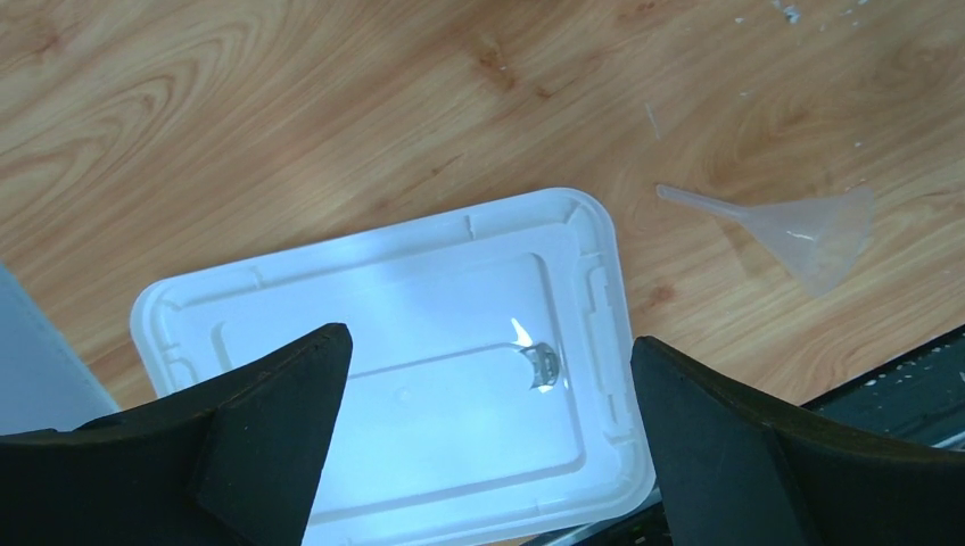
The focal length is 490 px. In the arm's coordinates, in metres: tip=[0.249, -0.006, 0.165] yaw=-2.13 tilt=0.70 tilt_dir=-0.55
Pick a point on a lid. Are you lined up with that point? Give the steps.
Lid: pixel (487, 449)
Where the gripper would land if lowered straight down: (494, 266)
Offset right in the image: about -0.003 m
Offset up in the image: about -0.126 m
Image right, in the arm's axes = (cos(yaw), sin(yaw)) = (cos(-2.13), sin(-2.13)) = (-0.531, -0.848)
Image up, in the arm's axes = (-sin(yaw), cos(yaw)) = (0.848, -0.531)
Move = offset right * image right + offset up * image up = -0.003 * (-0.531, -0.848) + (-0.126) * (0.848, -0.531) = (-0.105, 0.069) m
Goal = tip + move = (0.249, -0.006) + (-0.105, 0.069) = (0.144, 0.063) m
Length of the move = sqrt((-0.105)^2 + 0.069^2) = 0.126 m
Lined up (within 0.02 m)? 0.126 >= 0.02, so no
